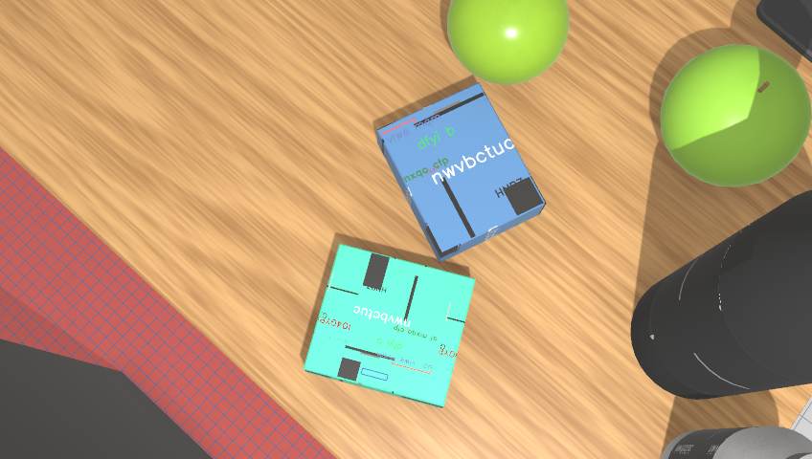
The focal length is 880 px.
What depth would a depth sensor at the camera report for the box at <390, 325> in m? 0.502
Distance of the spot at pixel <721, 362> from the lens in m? 0.412
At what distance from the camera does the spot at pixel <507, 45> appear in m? 0.510
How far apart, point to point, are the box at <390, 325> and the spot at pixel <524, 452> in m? 0.109
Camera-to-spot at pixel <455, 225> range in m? 0.517
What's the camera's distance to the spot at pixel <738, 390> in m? 0.444
